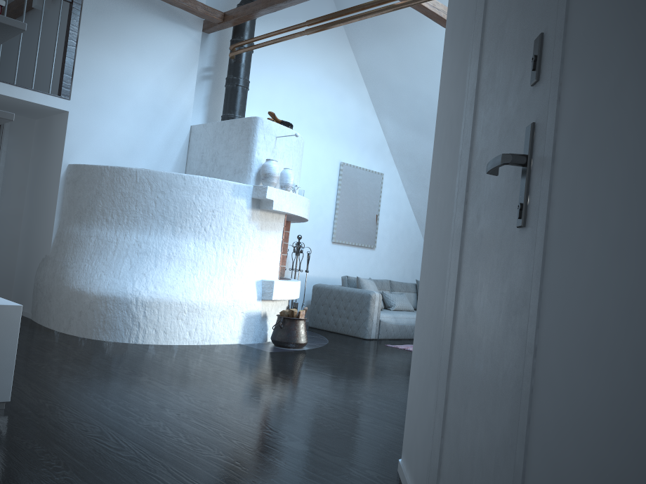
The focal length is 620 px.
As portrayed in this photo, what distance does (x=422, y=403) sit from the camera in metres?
2.38

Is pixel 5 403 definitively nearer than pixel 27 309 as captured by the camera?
Yes

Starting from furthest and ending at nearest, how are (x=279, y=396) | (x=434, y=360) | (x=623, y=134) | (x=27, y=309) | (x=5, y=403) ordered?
(x=27, y=309), (x=279, y=396), (x=5, y=403), (x=434, y=360), (x=623, y=134)

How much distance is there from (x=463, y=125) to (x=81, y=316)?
4376 mm

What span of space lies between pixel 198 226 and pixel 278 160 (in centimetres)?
120

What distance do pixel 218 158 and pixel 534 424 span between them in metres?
5.93

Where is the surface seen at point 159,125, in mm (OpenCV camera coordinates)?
(-1815, -1300, 6869)

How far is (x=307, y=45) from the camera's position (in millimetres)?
8605

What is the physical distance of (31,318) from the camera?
245 inches

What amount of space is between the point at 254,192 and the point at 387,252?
4191 mm

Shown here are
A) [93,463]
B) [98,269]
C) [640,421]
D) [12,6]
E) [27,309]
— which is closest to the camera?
[640,421]

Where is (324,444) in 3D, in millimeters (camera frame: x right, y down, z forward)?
(8, 984, 3038)

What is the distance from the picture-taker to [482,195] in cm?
174

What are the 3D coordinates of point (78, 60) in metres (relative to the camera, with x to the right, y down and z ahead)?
(-2.46, -1.83, 6.20)

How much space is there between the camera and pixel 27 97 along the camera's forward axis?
5.87 m

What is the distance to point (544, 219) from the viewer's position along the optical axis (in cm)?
115

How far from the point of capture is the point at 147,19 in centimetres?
669

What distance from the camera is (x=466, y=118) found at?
2060mm

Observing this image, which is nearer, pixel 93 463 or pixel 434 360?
pixel 434 360

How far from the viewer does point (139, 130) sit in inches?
264

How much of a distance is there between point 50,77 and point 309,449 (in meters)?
4.83

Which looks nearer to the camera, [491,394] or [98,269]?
[491,394]

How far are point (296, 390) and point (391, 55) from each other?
236 inches
